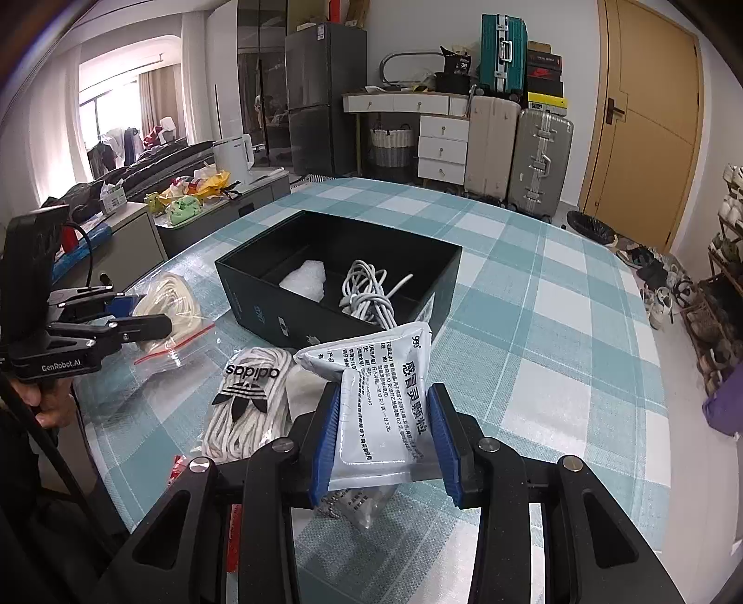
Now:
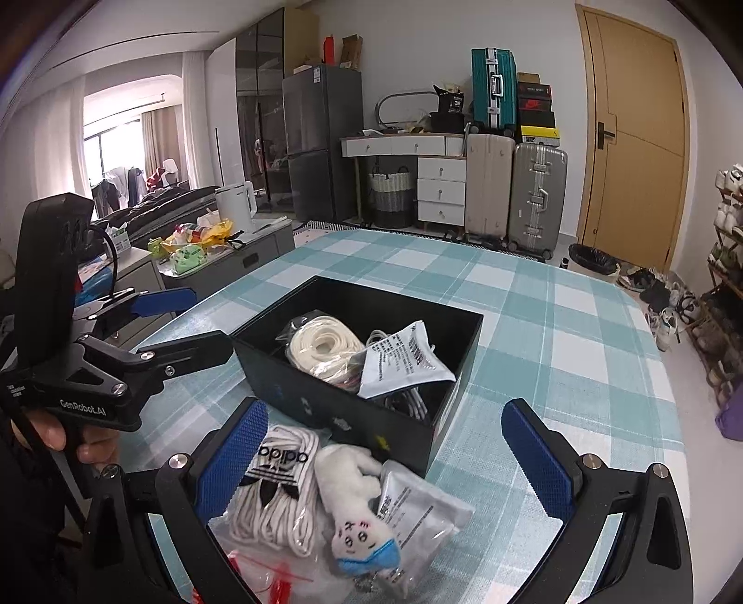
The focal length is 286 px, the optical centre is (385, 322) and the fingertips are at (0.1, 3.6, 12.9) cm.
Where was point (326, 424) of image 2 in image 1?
[301, 345]
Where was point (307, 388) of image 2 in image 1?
[284, 304]
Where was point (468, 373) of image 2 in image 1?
[446, 306]
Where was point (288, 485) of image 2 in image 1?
[258, 400]
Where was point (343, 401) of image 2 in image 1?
[316, 314]
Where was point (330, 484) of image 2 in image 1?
[300, 398]
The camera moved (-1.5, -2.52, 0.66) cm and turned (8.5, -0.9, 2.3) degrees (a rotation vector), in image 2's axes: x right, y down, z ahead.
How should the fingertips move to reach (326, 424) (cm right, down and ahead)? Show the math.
Same point in image 1: (301, 345)
Lens distortion: too large to triangulate
Depth ≈ 19.8 cm
Right of the camera ≈ -4.3 cm
Down from the camera ≈ 7.5 cm
From the fingertips = (right, down, depth) − fingertips = (-4.3, 7.5, 19.8) − (0.1, 3.6, 12.9) = (-4.4, 3.9, 6.9) cm
If I closed now, would that point be between the fingertips? no
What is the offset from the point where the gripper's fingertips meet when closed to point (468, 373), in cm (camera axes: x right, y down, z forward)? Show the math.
Same point in image 1: (446, 306)
Lens distortion: too large to triangulate
Depth ≈ 23.0 cm
Right of the camera ≈ 6.9 cm
Down from the camera ≈ 4.3 cm
From the fingertips = (right, down, depth) − fingertips = (6.9, 4.3, 23.0) − (0.1, 3.6, 12.9) = (6.8, 0.7, 10.1) cm
If I closed now, would that point be between the fingertips? no
